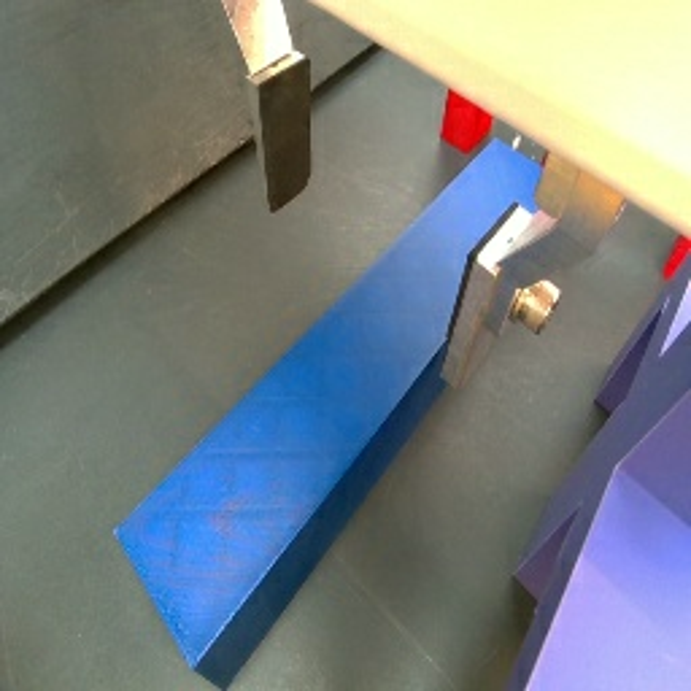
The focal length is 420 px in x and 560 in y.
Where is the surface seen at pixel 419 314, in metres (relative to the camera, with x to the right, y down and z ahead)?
(0.030, -0.009, 0.152)

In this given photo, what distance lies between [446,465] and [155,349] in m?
0.132

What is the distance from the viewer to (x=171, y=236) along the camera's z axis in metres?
0.224

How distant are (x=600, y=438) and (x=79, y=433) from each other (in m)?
0.189

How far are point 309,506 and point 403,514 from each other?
0.051m

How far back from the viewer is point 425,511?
15.7cm

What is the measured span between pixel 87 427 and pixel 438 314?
144mm

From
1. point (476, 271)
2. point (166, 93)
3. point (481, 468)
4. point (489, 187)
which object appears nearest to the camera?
point (476, 271)

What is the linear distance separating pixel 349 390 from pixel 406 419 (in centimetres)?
2.8

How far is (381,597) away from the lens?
143 mm

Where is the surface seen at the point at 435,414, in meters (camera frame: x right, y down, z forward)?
(0.041, 0.021, 0.176)

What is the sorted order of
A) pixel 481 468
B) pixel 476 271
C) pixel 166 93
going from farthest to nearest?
pixel 166 93 → pixel 481 468 → pixel 476 271

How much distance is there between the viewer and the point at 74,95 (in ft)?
0.651

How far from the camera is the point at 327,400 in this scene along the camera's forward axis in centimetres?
13.5

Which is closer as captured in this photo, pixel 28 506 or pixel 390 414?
pixel 390 414

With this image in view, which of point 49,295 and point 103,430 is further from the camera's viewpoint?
point 49,295

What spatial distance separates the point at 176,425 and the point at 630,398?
15.8cm

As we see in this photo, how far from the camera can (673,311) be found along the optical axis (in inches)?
4.68

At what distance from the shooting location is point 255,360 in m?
0.188

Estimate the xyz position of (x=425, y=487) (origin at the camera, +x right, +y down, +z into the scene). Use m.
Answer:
(0.034, 0.040, 0.162)

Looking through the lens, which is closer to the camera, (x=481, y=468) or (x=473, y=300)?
(x=473, y=300)

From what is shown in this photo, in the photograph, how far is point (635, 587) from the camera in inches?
3.19

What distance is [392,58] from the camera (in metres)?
0.316
